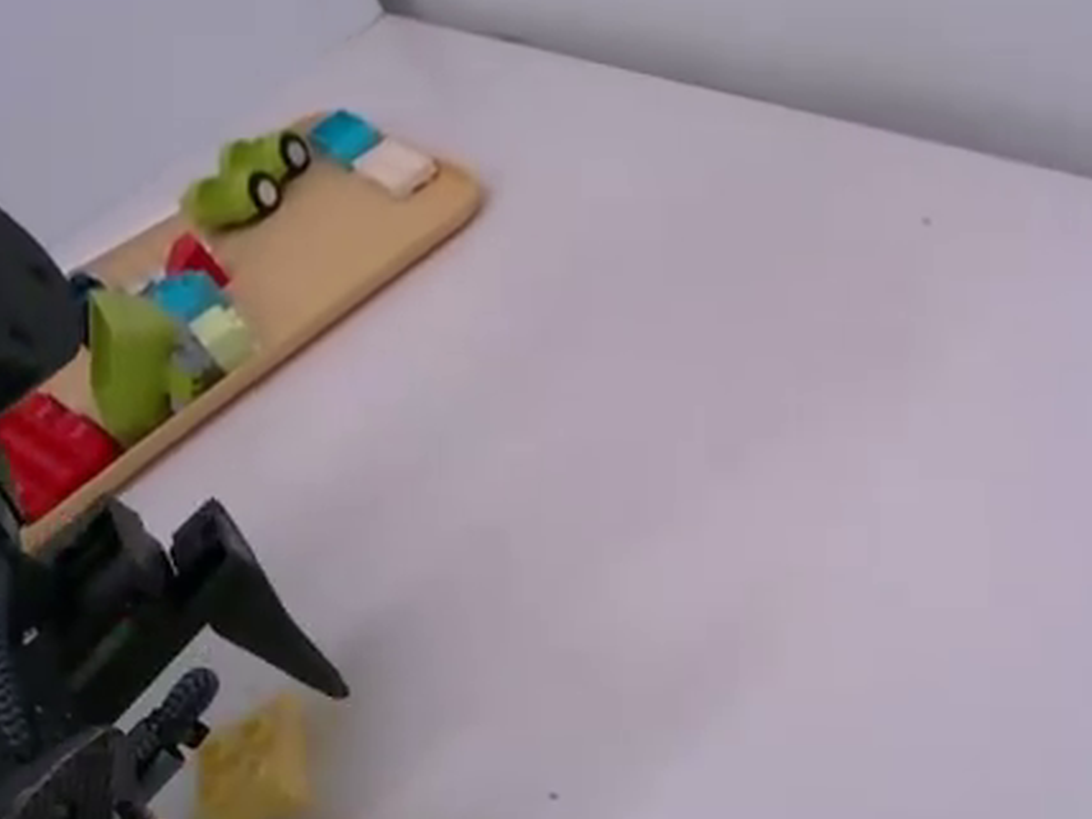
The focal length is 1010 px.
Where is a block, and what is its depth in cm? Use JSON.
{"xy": [256, 771], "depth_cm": 34.4}
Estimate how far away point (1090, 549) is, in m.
0.315
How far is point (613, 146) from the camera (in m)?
0.597
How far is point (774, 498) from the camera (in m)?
0.372
